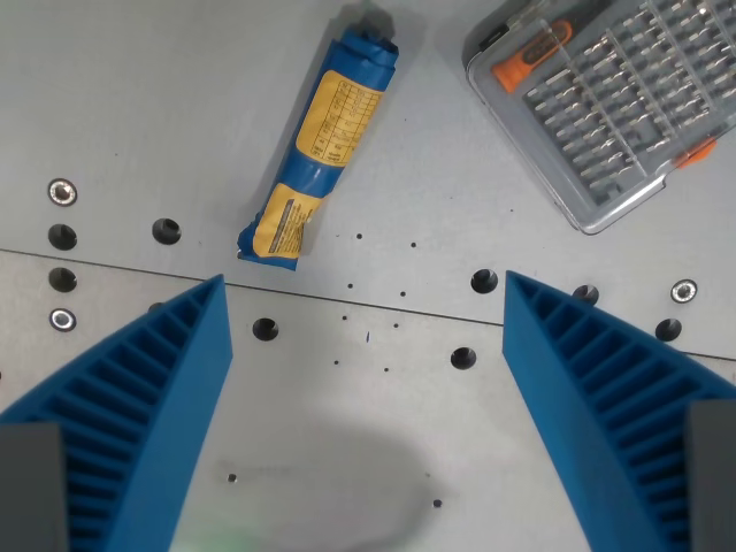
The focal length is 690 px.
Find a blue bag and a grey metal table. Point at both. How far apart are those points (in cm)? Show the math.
Blue bag: at (322, 144), depth ≈ 39.2 cm
Grey metal table: at (138, 104), depth ≈ 41.4 cm
Difference in the image plane ≈ 11.3 cm
Depth difference = 41.4 - 39.2 = 2.2 cm
Total distance = sqrt(difference in the image plane^2 + depth difference^2) = sqrt(11.3^2 + 2.2^2) = 11.5 cm
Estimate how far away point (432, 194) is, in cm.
44.3
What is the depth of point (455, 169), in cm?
43.5
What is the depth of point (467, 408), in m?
0.52
